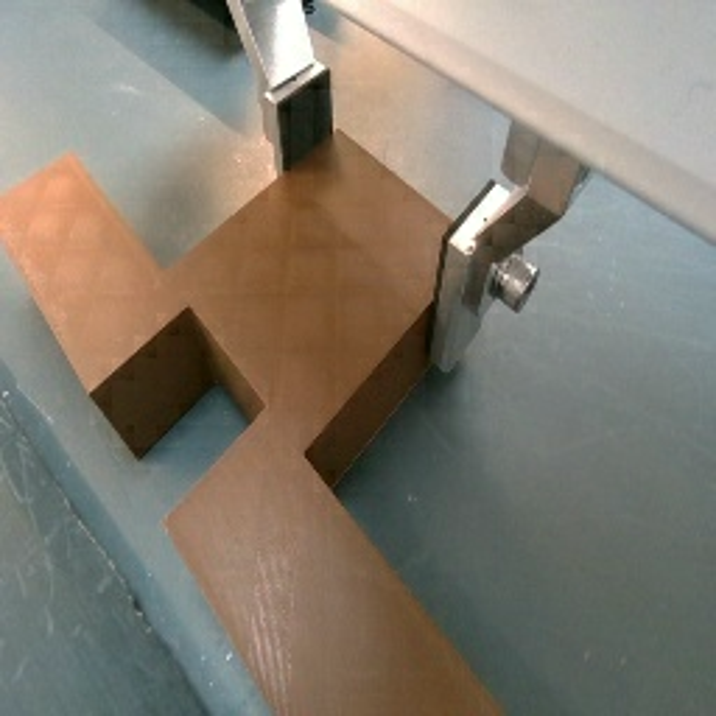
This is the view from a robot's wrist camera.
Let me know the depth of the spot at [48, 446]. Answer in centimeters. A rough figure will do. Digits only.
14

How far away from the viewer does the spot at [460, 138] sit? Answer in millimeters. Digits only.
195

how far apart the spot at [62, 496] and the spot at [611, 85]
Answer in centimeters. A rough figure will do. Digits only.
14

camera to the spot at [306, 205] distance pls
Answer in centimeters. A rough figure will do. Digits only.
15

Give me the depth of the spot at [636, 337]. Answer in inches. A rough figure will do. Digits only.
6

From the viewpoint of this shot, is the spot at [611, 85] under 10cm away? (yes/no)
Yes.

